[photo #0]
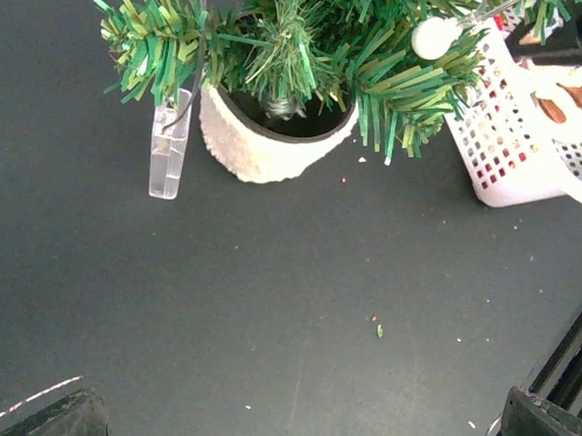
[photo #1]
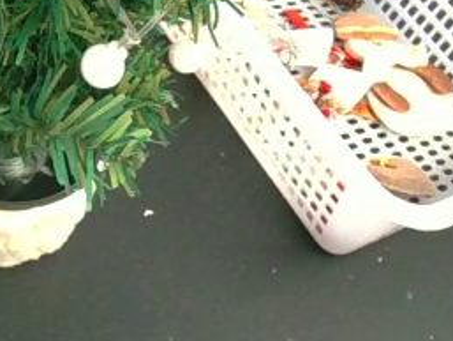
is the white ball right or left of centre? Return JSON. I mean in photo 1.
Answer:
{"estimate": "left"}
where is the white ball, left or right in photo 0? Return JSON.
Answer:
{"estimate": "right"}
